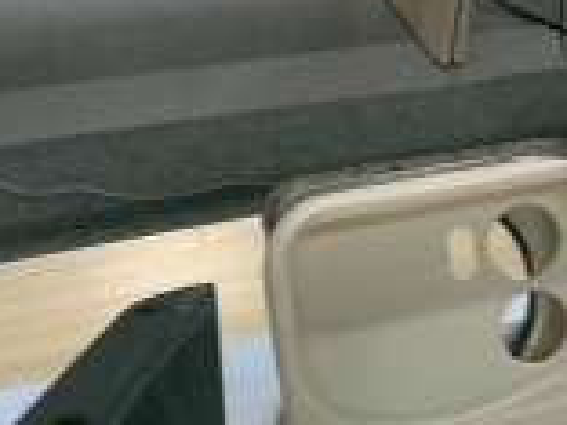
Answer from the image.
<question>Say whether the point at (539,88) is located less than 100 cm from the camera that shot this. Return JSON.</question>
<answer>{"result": false}</answer>
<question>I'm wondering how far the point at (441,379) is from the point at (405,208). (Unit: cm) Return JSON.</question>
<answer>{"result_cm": 4.2}</answer>
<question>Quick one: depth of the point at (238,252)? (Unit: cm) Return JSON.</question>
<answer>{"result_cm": 40.4}</answer>
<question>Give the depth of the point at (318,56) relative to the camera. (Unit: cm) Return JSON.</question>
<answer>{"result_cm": 188.5}</answer>
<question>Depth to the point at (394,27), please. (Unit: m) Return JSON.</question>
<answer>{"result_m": 1.982}</answer>
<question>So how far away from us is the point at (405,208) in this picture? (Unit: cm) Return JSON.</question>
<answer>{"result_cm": 17.2}</answer>
